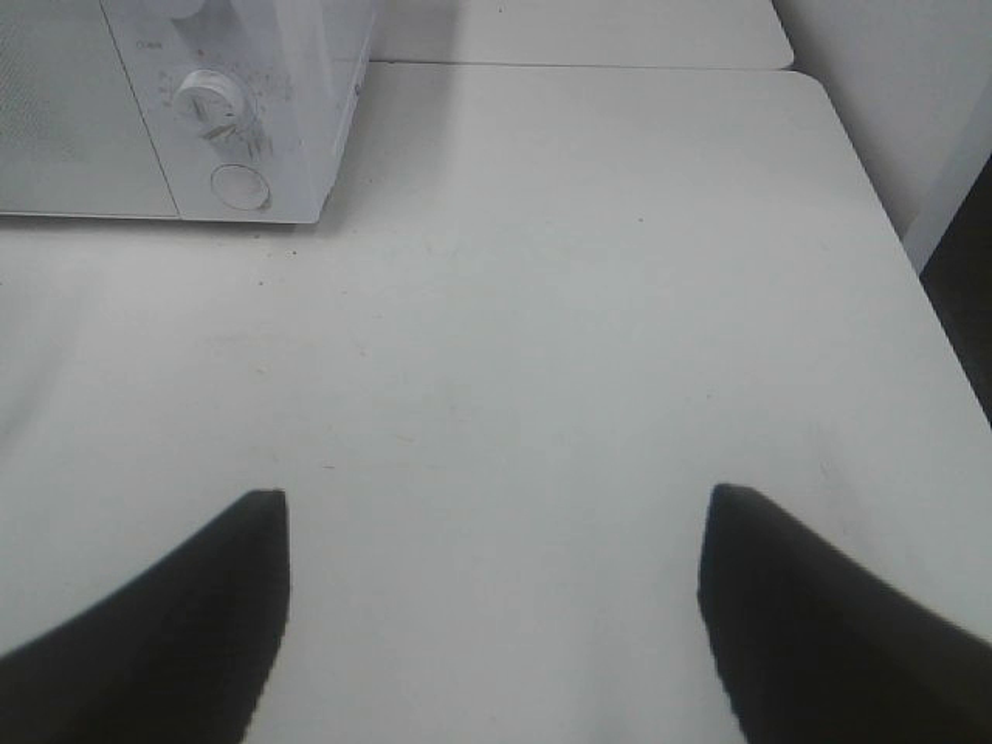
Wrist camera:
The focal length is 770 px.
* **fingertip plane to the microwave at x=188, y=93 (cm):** 36.1
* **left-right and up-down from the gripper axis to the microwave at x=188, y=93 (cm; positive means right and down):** [-16.5, -4.6]
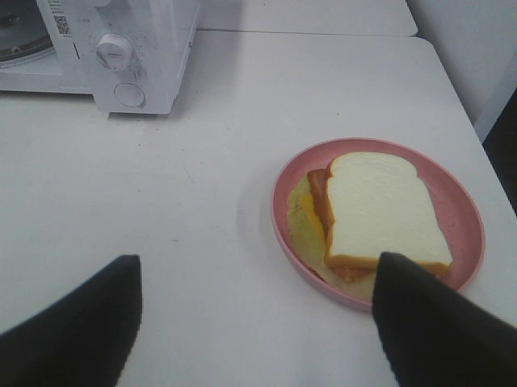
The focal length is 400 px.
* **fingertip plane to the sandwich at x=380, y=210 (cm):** 24.3
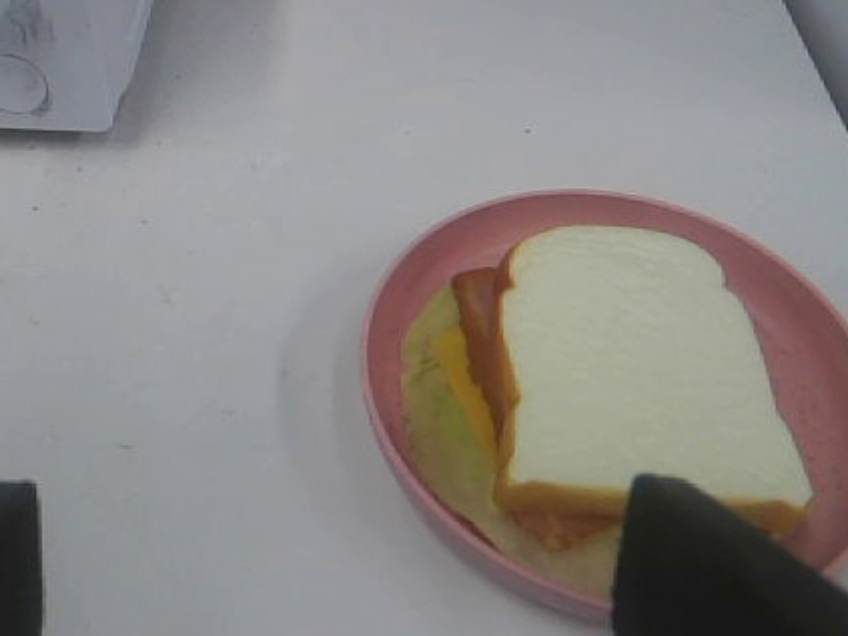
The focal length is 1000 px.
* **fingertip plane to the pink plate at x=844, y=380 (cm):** 26.9
